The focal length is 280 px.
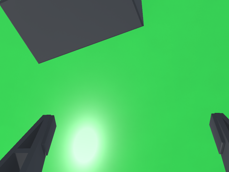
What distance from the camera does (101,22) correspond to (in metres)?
0.14

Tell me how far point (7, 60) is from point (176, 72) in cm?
14.1

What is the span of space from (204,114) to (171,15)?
0.339 ft

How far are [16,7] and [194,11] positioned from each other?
0.415 feet

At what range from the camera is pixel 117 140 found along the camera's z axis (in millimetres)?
286

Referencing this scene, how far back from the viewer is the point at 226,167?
0.11 meters

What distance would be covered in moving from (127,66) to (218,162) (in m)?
0.15

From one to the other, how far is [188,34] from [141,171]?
0.17m

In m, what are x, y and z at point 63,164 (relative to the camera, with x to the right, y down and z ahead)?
(-0.056, 0.086, 0.311)

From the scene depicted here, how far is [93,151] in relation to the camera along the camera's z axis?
0.30 meters

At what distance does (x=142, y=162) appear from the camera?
0.30 metres

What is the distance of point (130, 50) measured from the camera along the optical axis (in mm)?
227

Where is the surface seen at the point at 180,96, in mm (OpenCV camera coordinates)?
(59, 9, 250)

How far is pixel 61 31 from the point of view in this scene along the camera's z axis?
14.3 centimetres

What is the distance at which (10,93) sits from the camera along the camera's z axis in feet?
0.84

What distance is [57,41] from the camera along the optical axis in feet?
0.48

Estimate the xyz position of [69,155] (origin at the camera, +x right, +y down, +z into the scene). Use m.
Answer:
(-0.047, 0.073, 0.302)
